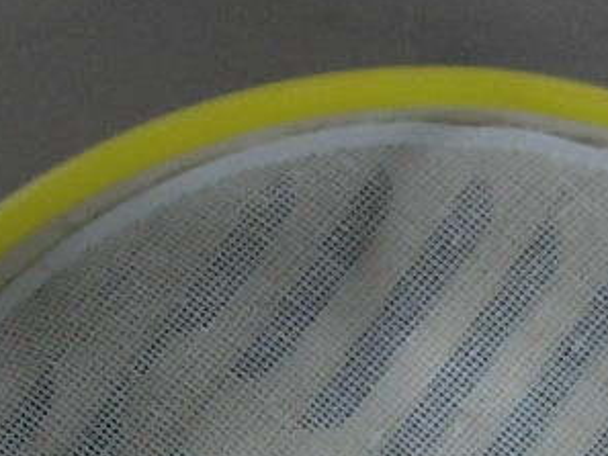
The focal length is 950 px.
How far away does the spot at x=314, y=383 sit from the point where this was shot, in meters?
0.178 m

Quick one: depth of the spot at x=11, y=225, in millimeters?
143 mm

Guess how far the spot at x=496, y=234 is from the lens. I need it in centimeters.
17.5 cm

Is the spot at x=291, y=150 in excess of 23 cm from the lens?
no

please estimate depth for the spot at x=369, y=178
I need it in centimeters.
17.0 cm

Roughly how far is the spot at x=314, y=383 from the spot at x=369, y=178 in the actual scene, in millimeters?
40 mm

